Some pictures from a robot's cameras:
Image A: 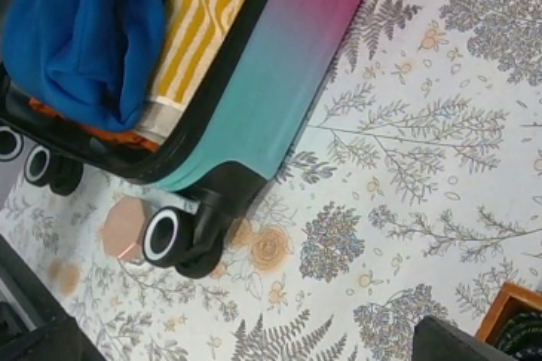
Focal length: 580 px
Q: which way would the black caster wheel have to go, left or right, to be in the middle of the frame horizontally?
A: right
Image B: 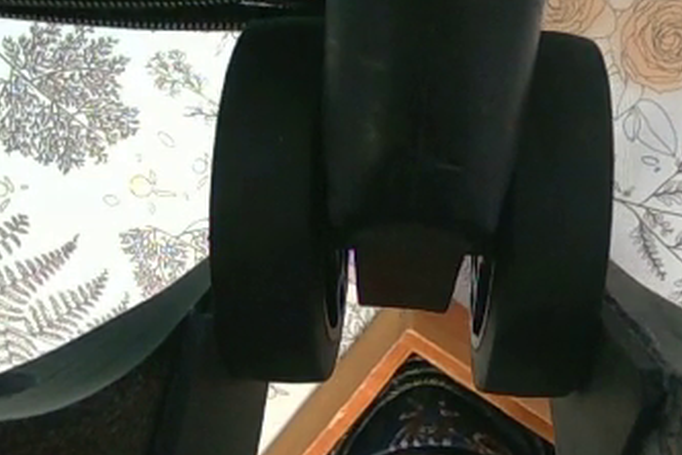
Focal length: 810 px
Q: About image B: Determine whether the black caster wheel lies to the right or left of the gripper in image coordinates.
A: right
